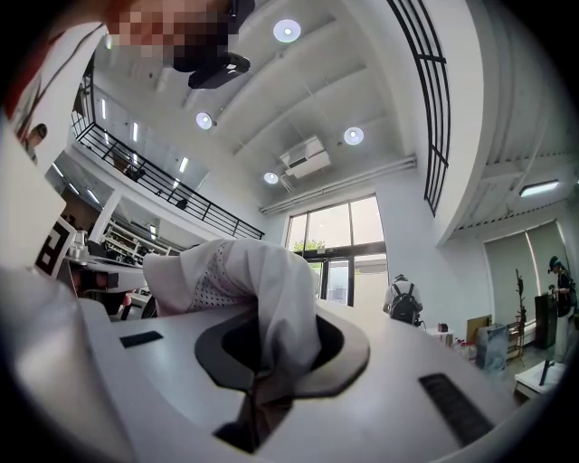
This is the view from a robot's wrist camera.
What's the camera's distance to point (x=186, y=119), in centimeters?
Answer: 359.7 cm
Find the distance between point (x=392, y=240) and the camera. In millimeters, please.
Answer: 2916 mm
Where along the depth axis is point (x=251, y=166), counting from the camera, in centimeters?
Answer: 565.0 cm
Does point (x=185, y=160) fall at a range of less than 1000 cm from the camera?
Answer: Yes
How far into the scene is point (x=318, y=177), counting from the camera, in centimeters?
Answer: 524.9 cm
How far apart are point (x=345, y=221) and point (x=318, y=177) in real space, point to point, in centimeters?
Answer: 217.7 cm
